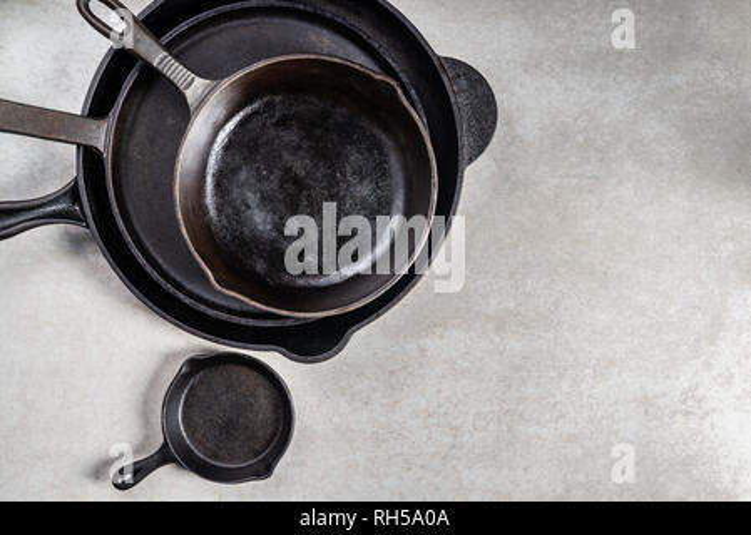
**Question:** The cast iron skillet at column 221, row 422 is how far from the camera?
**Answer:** 109.0 centimetres

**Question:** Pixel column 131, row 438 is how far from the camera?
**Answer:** 110.6 centimetres

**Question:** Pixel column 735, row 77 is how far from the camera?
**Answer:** 115.1 centimetres

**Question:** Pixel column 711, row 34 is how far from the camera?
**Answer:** 115.3 centimetres

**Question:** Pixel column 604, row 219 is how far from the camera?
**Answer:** 114.1 centimetres

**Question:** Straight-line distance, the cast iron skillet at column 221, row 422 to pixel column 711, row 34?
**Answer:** 58.1 centimetres

